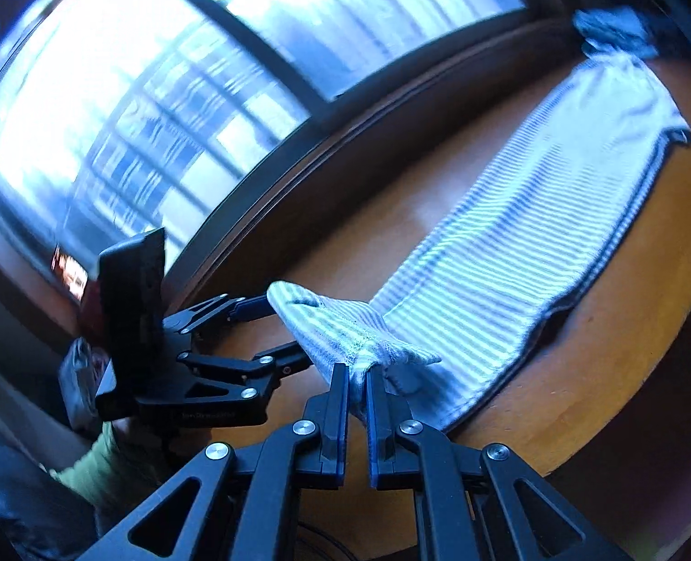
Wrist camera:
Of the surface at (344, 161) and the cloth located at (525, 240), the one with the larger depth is the surface at (344, 161).
